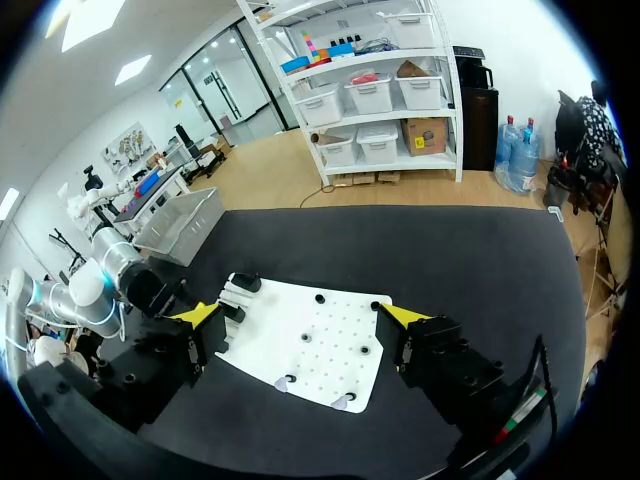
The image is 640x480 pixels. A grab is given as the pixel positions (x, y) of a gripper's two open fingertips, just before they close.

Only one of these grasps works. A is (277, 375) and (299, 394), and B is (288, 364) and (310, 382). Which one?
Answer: A

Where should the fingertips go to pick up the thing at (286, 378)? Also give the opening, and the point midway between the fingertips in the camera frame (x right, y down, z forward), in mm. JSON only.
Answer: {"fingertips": [[272, 379], [307, 385]], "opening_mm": 50, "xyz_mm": [-23, 187, 216]}

